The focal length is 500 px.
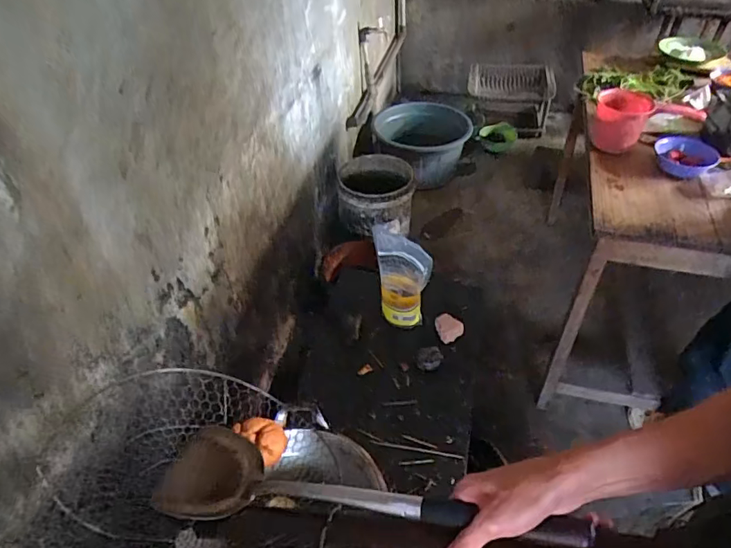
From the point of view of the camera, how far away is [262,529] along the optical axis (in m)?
0.543

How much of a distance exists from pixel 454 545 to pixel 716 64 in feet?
5.937

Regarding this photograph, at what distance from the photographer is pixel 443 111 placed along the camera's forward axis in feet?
8.663

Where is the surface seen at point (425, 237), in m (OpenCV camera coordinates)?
(0.277, -0.167, 2.260)

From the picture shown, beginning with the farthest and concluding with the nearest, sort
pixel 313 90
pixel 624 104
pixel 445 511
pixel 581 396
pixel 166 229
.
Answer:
pixel 313 90, pixel 581 396, pixel 624 104, pixel 166 229, pixel 445 511

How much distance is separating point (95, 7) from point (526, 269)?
1.784 meters

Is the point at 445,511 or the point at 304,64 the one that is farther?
the point at 304,64

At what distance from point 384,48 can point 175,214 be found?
1.778 m

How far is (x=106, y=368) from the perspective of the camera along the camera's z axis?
891mm

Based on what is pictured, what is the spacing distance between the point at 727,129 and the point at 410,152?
129.4cm

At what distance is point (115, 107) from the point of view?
873 mm

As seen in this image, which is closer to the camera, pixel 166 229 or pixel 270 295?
pixel 166 229

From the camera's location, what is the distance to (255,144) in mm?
1376

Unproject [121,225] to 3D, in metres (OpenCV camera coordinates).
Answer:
(-0.428, -0.085, 0.907)

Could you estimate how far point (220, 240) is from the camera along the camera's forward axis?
1.196 m

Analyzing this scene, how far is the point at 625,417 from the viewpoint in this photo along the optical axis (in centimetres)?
153.6

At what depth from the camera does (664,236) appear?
103.8 cm

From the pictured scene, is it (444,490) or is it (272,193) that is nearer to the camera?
(444,490)

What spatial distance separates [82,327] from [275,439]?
0.423 metres

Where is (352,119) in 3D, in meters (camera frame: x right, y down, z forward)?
(-0.055, -0.695, 2.236)

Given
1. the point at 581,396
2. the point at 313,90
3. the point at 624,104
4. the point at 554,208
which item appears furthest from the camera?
the point at 554,208

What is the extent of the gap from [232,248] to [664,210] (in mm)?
1044

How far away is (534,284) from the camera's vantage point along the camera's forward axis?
2017mm
